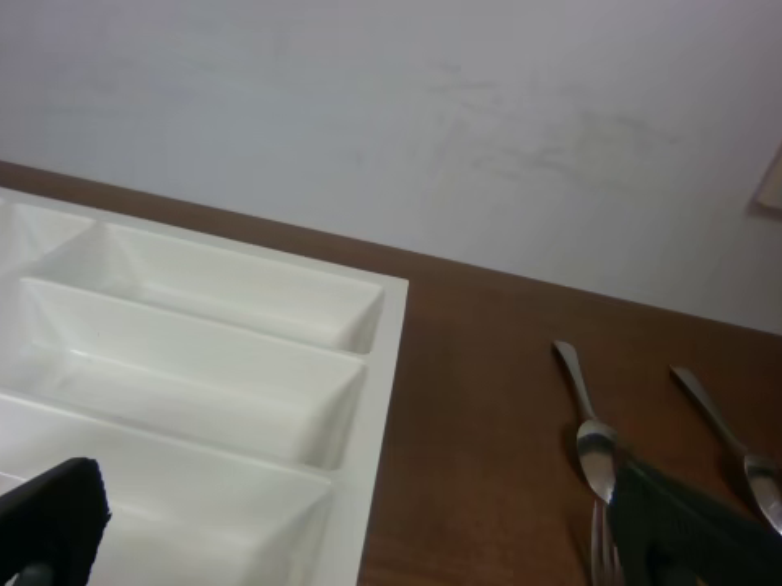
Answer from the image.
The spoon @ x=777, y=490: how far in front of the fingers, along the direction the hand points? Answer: 0.195 meters
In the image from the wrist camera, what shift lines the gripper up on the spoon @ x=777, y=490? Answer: right: 0.285 meters, down: 0.197 meters
